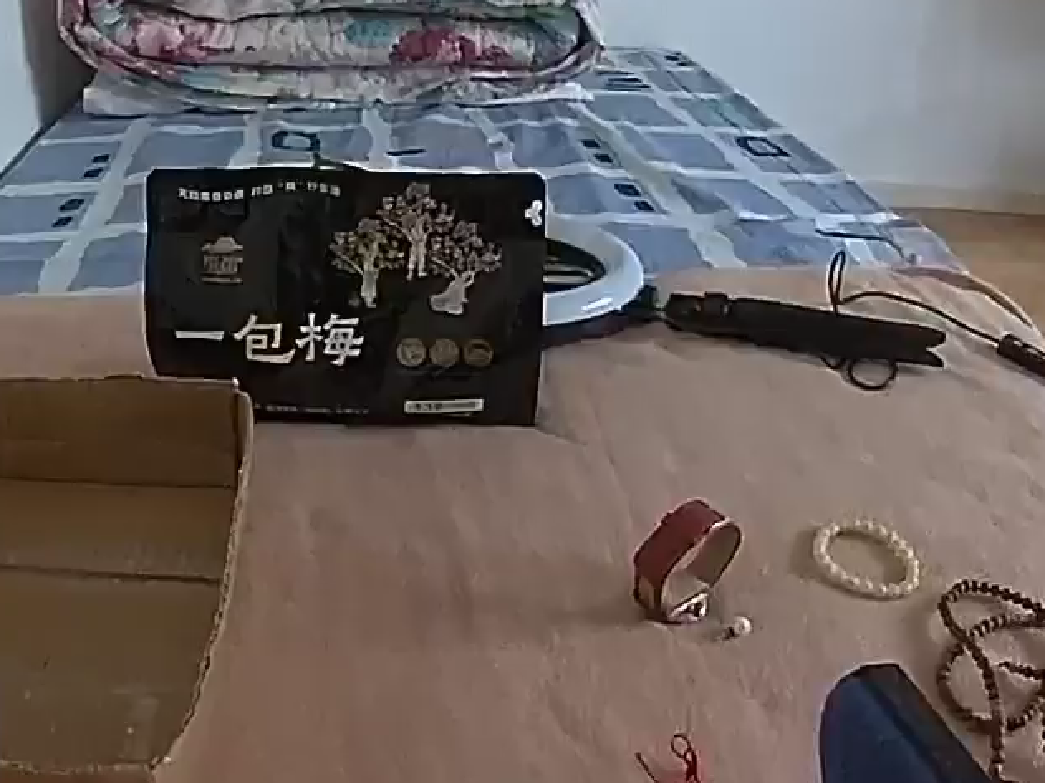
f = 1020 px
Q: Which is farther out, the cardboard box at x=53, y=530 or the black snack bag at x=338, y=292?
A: The black snack bag.
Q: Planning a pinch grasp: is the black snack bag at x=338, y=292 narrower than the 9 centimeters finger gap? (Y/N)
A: N.
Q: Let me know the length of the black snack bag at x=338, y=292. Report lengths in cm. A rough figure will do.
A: About 23 centimeters.
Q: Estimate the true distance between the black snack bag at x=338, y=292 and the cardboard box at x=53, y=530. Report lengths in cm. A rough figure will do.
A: About 21 centimeters.
